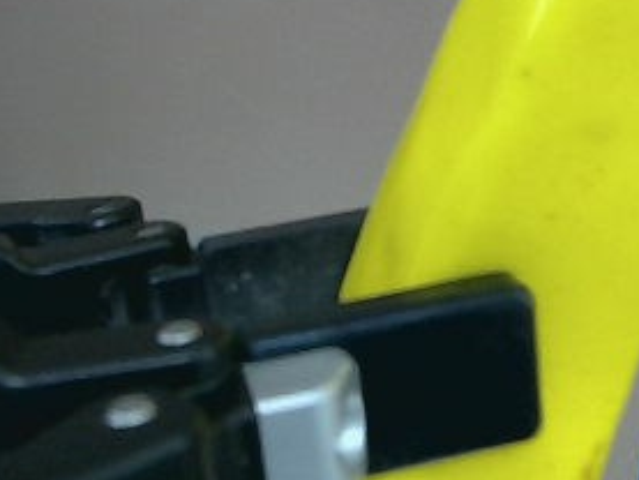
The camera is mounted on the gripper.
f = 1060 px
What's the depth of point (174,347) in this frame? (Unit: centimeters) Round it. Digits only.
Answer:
10
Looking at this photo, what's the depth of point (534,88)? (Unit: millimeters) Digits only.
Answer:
109
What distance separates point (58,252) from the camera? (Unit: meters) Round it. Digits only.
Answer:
0.13
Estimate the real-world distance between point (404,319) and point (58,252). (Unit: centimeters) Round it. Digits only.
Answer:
5
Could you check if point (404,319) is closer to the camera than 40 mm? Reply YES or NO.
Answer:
NO.
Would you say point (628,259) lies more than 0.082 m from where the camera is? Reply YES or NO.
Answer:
YES.
